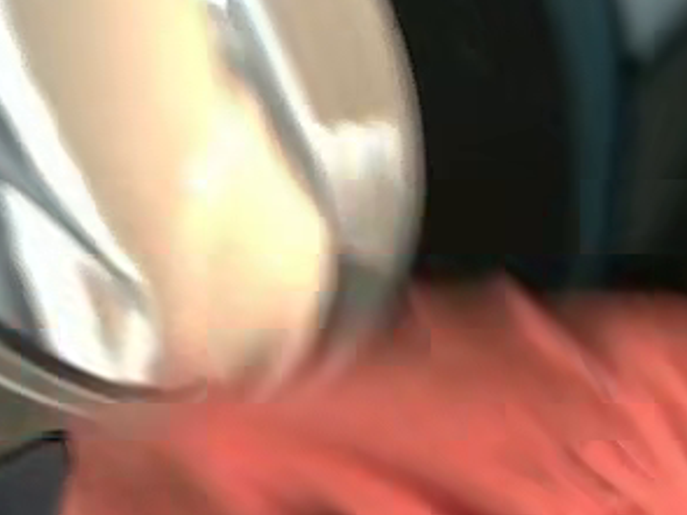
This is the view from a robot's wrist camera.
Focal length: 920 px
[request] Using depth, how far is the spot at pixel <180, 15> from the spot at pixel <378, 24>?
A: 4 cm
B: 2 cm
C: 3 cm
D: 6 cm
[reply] D
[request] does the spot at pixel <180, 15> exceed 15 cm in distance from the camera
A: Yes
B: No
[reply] A
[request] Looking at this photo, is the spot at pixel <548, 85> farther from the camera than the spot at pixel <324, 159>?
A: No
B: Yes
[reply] A
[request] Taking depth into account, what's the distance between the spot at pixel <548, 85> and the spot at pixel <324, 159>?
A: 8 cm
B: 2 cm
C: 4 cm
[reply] A
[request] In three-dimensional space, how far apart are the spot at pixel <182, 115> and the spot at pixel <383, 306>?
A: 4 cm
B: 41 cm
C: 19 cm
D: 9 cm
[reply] D
